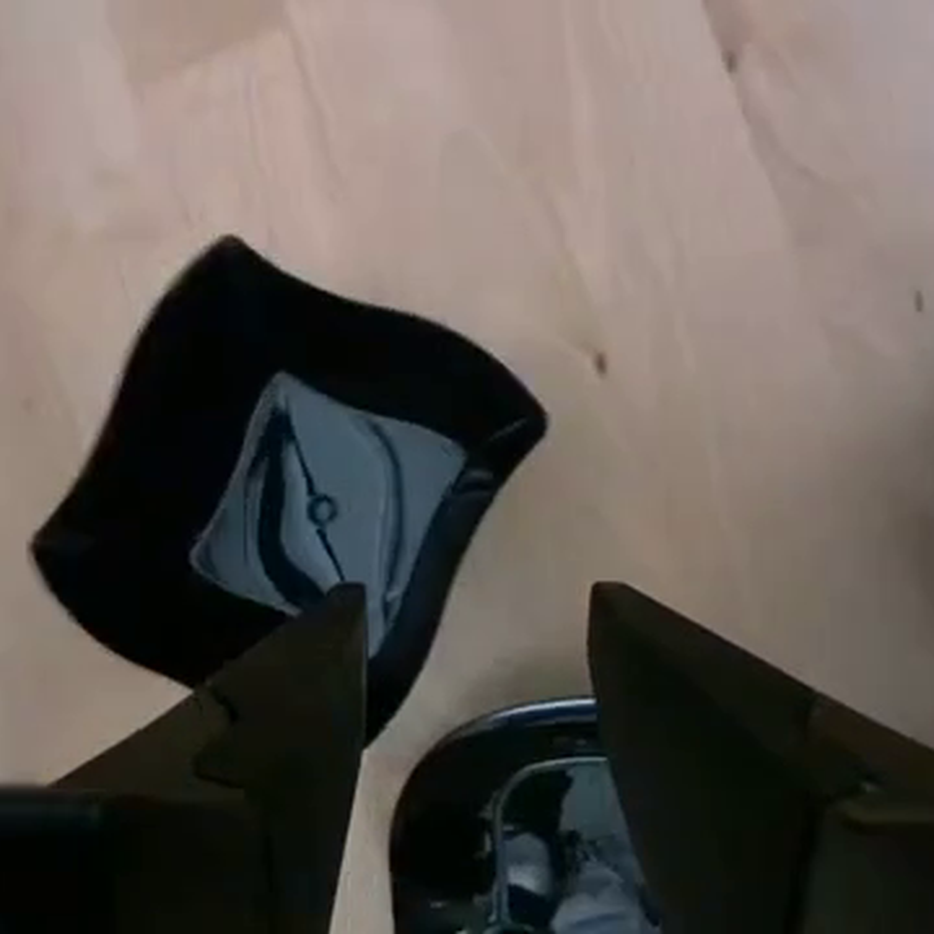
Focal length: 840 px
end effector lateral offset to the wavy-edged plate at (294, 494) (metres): 0.03 to the left
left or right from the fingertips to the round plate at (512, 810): right
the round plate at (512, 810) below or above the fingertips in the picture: below
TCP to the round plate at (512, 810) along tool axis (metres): 0.05
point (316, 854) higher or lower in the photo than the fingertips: lower
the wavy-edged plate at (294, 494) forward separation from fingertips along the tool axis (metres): 0.09
